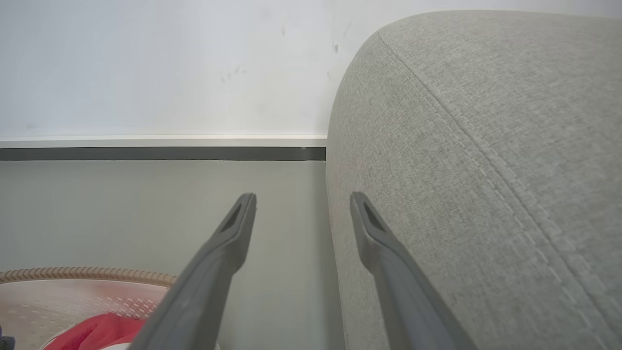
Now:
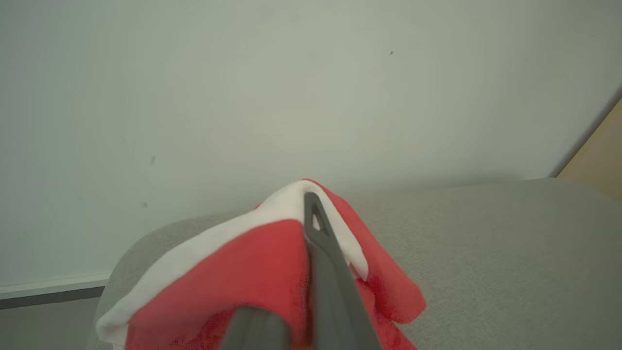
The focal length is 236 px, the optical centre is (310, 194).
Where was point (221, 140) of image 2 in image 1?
out of view
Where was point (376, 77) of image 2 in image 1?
out of view
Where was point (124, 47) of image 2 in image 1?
out of view
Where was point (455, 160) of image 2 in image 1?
out of view
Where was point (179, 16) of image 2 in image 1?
out of view
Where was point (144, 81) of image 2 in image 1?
out of view
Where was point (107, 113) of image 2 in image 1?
out of view
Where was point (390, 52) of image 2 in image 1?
out of view
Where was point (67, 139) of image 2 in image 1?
out of view
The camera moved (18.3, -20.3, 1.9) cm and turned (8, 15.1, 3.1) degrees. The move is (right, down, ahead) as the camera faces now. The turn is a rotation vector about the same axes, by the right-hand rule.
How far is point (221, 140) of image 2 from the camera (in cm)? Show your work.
Match in image 1: out of view, so can't triangulate
Depth by eye: about 36.4 cm
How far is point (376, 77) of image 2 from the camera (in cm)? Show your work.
Match in image 1: out of view, so can't triangulate
Depth by eye: about 35.8 cm
